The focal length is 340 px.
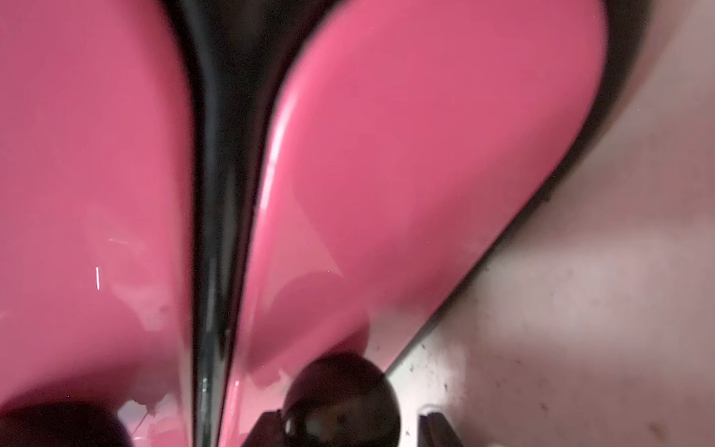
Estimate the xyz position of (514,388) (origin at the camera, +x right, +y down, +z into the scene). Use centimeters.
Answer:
(3.6, 3.5, 7.5)

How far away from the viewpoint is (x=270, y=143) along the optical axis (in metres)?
0.04

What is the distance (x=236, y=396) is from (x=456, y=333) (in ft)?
0.20

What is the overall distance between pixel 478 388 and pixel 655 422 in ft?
0.12

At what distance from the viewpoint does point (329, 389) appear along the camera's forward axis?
7.6cm

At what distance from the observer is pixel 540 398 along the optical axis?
0.07 metres

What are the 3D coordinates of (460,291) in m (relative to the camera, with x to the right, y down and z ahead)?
(0.028, 0.018, 0.091)

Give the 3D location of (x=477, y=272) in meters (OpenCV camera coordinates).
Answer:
(0.031, 0.012, 0.087)

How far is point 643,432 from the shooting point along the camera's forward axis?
5.3 cm

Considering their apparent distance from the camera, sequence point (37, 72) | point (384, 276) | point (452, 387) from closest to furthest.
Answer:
point (37, 72) → point (384, 276) → point (452, 387)

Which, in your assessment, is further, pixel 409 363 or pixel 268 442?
pixel 409 363

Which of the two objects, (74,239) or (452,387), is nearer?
(74,239)

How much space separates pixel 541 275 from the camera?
7.0 centimetres

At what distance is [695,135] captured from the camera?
47mm

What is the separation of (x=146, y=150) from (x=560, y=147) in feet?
0.20

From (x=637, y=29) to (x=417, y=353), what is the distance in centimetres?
9.1

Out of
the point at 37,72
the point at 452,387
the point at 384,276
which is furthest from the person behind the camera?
the point at 452,387

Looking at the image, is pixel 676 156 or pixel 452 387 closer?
pixel 676 156

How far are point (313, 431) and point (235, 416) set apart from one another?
3.2cm

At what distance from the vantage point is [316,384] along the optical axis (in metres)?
0.08

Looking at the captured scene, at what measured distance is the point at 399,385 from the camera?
0.384ft

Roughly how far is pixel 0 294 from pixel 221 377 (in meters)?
0.04

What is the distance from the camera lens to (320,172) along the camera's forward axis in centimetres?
4.4
